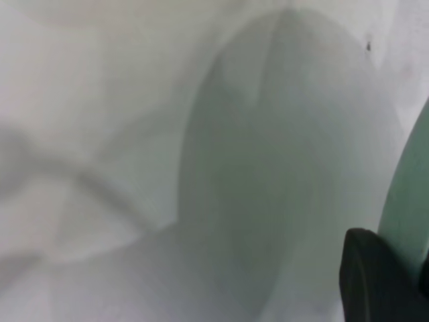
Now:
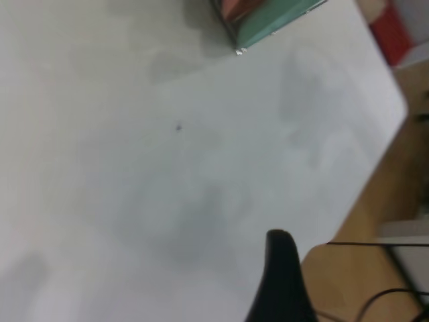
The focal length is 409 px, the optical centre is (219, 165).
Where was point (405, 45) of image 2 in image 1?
out of view
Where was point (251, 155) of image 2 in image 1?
out of view
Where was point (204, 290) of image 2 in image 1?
out of view
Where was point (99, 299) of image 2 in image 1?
out of view
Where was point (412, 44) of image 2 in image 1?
out of view
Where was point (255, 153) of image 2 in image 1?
out of view
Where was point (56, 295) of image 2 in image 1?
out of view
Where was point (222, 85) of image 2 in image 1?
out of view
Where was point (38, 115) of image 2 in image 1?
out of view
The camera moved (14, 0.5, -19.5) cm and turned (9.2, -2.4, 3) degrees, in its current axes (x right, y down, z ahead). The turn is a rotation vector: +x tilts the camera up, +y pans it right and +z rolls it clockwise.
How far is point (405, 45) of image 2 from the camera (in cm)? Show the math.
Match in image 1: out of view, so can't triangulate
Estimated depth ≈ 113.1 cm
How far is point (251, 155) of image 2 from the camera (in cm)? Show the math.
Match in image 1: out of view, so can't triangulate
Estimated depth ≈ 51.8 cm
